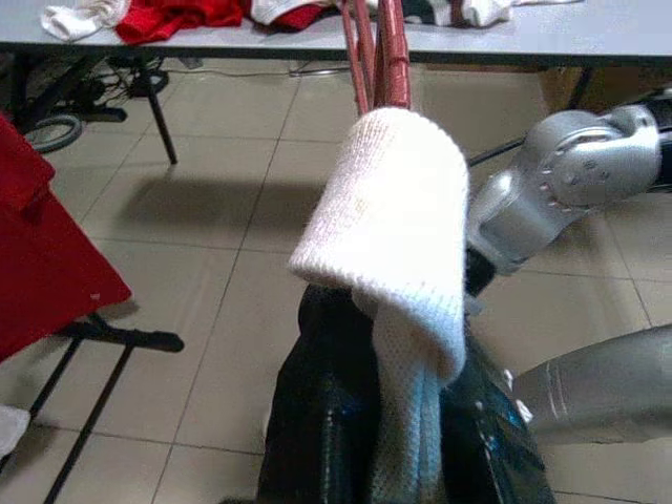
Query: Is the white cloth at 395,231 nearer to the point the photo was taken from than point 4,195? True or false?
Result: True.
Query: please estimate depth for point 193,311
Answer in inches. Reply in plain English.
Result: The z-distance from the camera to point 193,311 is 43.9 inches.
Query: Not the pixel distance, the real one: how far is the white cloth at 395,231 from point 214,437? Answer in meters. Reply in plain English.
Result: The segment joining the white cloth at 395,231 and point 214,437 has a length of 1.002 meters.
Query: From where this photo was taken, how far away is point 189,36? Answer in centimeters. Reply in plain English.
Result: Point 189,36 lies at roughly 59.9 centimeters from the camera.
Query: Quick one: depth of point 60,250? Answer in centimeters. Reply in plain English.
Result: The distance from the camera to point 60,250 is 76.0 centimeters.
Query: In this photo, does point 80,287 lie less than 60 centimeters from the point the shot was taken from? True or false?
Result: False.
